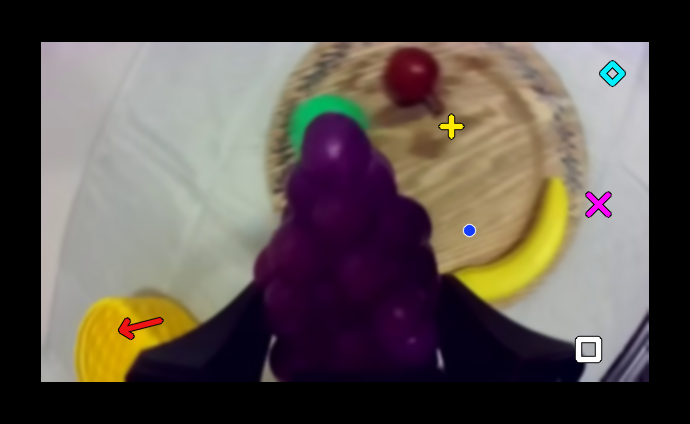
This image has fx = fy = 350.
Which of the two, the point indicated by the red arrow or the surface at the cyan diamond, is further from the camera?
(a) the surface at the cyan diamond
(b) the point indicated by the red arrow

b

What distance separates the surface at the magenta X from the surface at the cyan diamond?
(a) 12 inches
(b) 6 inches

b

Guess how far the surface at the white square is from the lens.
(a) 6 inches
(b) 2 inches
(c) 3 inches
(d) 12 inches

d

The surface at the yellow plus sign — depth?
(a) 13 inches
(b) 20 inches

a

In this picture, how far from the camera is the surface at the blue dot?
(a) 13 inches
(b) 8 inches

a

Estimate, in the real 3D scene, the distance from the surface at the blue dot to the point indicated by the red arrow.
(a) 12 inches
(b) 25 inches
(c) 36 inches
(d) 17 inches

d

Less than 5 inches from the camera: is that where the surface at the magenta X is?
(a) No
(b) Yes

a

